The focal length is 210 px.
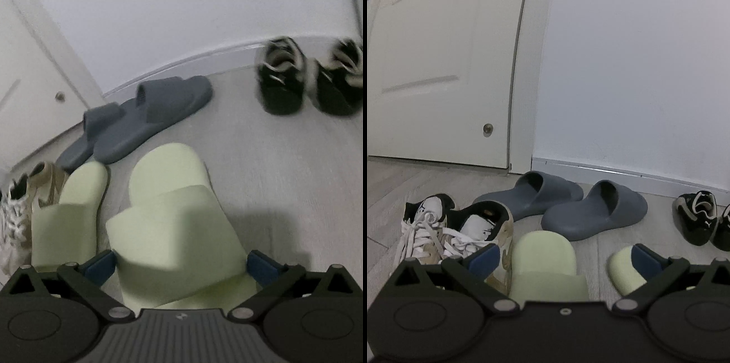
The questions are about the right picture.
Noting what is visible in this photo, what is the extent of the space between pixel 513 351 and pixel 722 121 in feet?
2.366

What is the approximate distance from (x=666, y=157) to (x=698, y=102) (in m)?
0.200

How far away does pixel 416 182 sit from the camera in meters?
0.528

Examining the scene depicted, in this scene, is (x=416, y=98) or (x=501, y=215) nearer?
(x=501, y=215)

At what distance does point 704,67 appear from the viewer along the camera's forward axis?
0.410 metres

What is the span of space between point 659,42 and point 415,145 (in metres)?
0.831

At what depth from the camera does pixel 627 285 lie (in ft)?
0.894

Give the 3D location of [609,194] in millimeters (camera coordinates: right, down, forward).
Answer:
(129, 27, 425)

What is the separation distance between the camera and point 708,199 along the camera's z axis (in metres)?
0.392

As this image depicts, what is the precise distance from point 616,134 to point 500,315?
558 millimetres

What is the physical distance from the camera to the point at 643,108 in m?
0.501

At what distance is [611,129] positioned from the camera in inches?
21.30

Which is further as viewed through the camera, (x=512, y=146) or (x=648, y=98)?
(x=512, y=146)

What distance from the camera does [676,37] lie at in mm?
396

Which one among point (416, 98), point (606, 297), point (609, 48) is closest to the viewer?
point (606, 297)

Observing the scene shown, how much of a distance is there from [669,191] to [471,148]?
0.626 metres

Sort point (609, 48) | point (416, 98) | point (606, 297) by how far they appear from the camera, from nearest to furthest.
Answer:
point (606, 297) → point (609, 48) → point (416, 98)

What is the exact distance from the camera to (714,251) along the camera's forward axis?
0.344m

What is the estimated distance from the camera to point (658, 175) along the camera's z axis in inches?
22.29

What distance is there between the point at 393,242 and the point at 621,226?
46.7 centimetres

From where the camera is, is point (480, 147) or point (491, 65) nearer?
point (491, 65)

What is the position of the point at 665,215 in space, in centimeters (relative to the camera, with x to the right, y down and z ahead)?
(30.2, 8.7, 47.3)

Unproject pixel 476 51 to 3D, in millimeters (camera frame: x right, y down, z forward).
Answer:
(-213, -372, 488)
